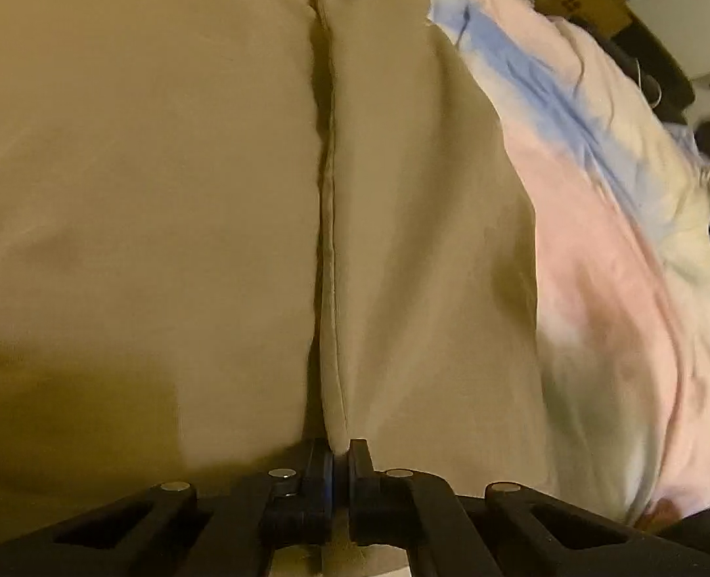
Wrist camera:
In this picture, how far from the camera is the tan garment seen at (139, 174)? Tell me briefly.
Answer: The tan garment seen at (139, 174) sits 15 cm from the camera.
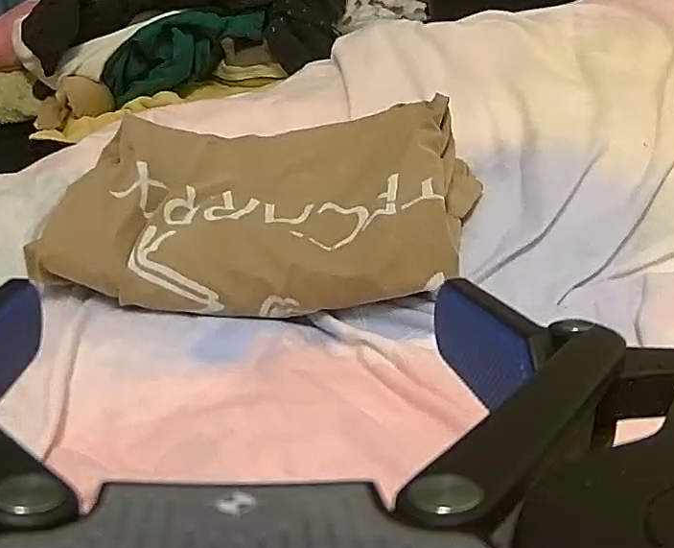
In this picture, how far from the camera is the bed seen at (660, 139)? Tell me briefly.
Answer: The bed seen at (660, 139) sits 53 cm from the camera.
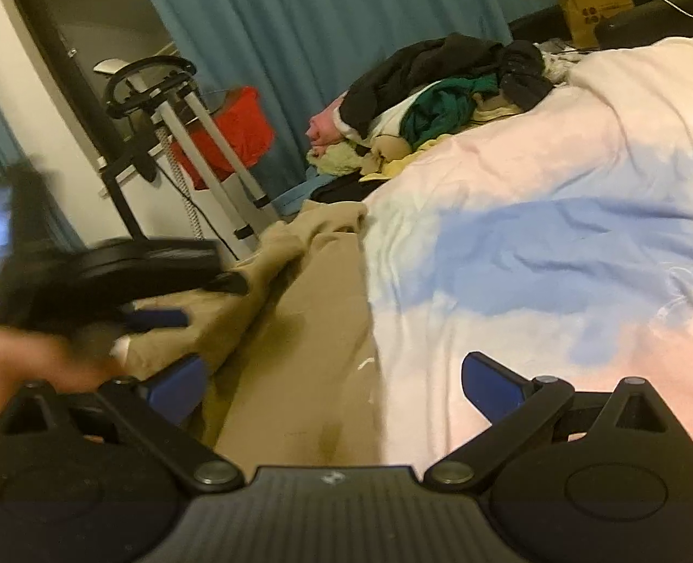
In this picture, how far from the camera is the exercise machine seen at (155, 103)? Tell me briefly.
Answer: The exercise machine seen at (155, 103) sits 82 cm from the camera.
